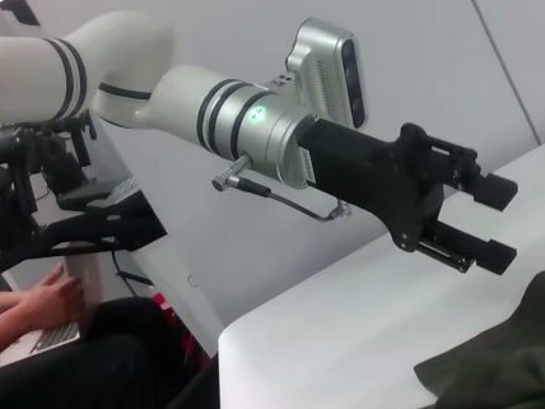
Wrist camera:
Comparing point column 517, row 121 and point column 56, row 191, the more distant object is point column 56, row 191.
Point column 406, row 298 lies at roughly 62 centimeters from the camera.
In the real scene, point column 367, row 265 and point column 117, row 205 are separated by 118 centimeters, point to point.
